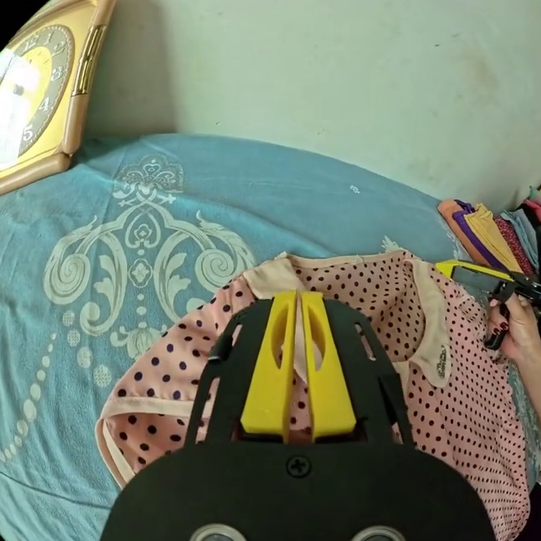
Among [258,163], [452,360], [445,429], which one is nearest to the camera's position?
[445,429]

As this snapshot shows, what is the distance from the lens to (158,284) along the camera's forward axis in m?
0.213

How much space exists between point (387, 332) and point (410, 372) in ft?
0.198

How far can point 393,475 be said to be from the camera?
3.3 cm

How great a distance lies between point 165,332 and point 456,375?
39.1 cm

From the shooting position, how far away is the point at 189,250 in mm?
246

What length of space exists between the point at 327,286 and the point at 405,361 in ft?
0.458

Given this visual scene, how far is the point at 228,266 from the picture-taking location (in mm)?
248

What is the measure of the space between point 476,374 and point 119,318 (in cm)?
51.8

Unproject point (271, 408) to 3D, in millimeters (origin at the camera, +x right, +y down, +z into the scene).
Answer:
(-1, 44, 62)

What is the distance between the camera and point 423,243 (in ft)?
1.402

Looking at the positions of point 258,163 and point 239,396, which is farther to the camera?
point 258,163

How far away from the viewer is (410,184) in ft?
2.157

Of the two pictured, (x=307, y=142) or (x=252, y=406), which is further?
(x=307, y=142)

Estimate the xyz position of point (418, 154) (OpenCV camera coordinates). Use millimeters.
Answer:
(465, -400, 561)

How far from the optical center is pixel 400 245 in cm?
38.3

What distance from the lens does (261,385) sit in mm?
69

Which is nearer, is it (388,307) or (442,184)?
(388,307)

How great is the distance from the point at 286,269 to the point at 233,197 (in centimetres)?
14.9

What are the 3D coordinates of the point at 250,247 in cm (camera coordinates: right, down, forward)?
(-2.4, -2.8, 27.2)

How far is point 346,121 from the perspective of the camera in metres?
0.470

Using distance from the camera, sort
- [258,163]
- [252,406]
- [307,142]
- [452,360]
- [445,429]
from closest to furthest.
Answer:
[252,406], [445,429], [452,360], [258,163], [307,142]

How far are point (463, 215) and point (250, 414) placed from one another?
80.7 cm
